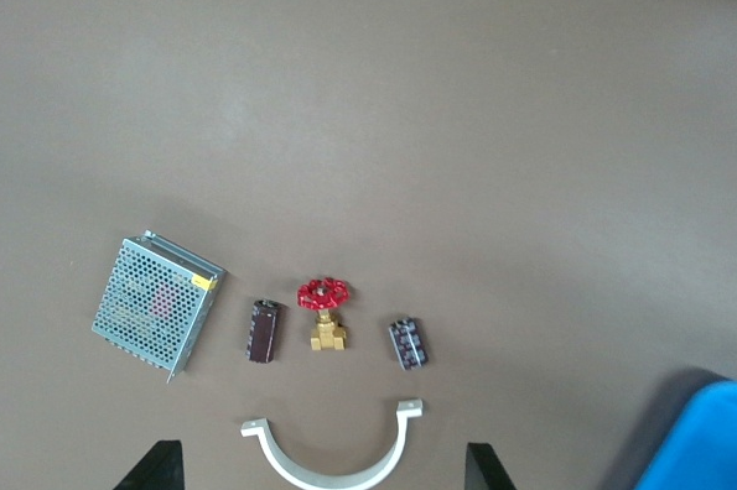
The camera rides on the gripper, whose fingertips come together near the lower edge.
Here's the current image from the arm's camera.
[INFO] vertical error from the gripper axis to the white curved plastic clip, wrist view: 18.6 cm down.
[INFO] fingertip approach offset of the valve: 31.2 cm.
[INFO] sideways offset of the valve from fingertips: 2.0 cm left.
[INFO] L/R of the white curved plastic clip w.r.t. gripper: Left.
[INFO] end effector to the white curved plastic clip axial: 35.9 cm.
